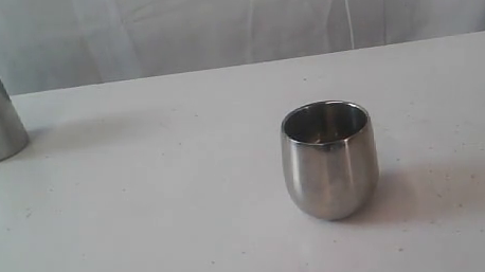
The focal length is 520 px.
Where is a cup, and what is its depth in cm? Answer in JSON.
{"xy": [329, 160], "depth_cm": 36.1}
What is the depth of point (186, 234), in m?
0.407
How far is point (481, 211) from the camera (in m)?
0.391
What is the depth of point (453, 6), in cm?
73.6
